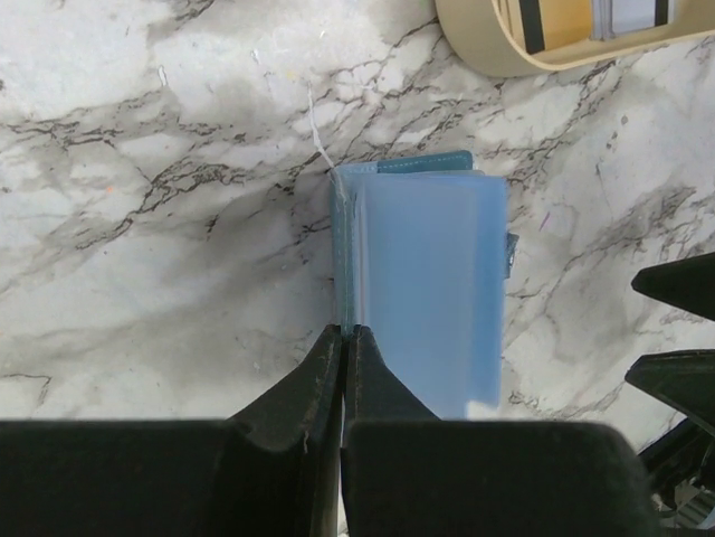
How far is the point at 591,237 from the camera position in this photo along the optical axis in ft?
0.990

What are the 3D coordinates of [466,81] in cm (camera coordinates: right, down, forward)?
(5.3, -9.1, 23.4)

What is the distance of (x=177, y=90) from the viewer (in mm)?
180

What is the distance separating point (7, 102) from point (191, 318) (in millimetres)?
97

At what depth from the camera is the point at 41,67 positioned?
16.1 cm

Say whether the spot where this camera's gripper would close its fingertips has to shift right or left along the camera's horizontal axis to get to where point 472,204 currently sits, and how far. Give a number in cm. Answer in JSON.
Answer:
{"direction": "right", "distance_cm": 5.2}

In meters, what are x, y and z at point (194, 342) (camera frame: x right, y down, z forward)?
(-0.068, 0.031, 0.205)

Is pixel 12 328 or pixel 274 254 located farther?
pixel 274 254

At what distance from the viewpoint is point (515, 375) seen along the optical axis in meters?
0.300

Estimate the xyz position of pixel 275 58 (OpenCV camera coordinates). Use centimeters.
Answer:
(-3.2, -8.3, 19.3)

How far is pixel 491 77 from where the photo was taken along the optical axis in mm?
241

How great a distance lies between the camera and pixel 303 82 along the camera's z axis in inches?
7.88

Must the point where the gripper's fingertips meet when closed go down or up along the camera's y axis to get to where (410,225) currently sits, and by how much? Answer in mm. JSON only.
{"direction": "up", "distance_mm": 38}

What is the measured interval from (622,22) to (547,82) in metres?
0.052

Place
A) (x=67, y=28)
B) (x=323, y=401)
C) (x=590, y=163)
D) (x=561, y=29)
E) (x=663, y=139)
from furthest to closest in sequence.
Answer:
(x=663, y=139) → (x=590, y=163) → (x=561, y=29) → (x=67, y=28) → (x=323, y=401)

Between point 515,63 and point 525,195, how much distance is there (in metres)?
0.087

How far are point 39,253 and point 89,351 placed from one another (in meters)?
0.041

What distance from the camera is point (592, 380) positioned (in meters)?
0.338

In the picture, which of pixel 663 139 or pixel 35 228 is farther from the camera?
pixel 663 139

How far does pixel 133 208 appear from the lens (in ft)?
0.601

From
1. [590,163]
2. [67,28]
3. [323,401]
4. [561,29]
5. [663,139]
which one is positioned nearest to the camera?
[323,401]

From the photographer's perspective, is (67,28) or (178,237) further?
(178,237)

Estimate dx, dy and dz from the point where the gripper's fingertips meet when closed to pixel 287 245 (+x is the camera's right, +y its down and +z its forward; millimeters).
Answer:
(-28, -31, 64)

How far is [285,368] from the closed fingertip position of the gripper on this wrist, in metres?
0.087

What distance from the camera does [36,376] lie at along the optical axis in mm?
181

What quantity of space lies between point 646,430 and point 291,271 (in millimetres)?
344
